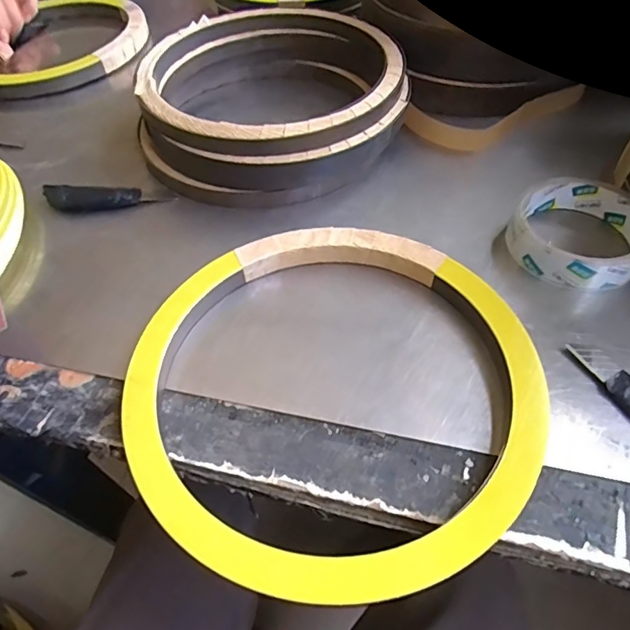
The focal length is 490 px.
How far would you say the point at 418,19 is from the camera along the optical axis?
0.426 meters

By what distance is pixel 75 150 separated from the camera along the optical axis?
17.84 inches

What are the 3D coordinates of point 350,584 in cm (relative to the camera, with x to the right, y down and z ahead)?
(1.5, 11.4, 20.7)

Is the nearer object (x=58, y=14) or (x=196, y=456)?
(x=196, y=456)

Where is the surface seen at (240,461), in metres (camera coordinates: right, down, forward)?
(-0.040, 0.078, 0.261)

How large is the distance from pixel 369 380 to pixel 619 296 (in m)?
0.177

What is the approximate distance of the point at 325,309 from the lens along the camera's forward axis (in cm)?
32.7

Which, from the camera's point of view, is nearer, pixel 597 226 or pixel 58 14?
pixel 597 226

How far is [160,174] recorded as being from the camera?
0.407 meters

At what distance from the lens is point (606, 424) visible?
0.265 metres

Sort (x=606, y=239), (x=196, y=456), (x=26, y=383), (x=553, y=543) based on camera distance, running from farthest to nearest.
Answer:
(x=606, y=239) > (x=26, y=383) > (x=196, y=456) > (x=553, y=543)

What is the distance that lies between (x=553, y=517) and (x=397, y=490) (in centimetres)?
7.5

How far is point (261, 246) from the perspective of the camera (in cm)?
33.4

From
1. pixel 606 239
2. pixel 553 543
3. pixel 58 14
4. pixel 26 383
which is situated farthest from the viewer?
pixel 58 14

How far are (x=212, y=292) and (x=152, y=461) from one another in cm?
11.7

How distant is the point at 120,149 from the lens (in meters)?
0.445

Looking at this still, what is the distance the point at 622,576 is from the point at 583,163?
1.263 ft

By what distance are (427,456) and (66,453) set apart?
48.2 cm

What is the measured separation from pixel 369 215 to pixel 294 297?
0.103 m

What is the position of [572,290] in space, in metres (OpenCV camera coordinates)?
(0.169, -0.016, 0.325)

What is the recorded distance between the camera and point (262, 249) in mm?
333

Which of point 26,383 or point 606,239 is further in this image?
point 606,239

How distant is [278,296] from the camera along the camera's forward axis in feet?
1.097
